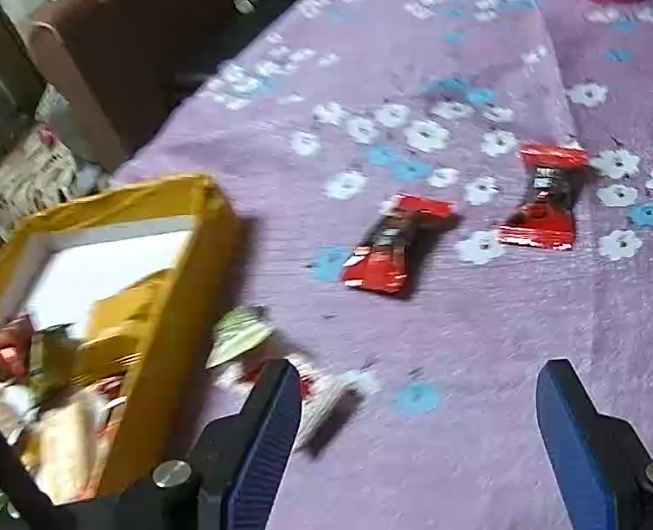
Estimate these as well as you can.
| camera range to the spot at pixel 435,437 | 0.20 meters |
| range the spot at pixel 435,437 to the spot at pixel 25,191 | 2.12 meters |
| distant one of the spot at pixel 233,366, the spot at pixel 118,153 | the spot at pixel 118,153 |
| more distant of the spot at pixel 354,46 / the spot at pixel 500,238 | the spot at pixel 354,46 |
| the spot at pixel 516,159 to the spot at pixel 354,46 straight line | 0.27 meters |
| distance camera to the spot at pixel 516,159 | 0.28 meters |
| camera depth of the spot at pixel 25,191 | 1.87 meters |
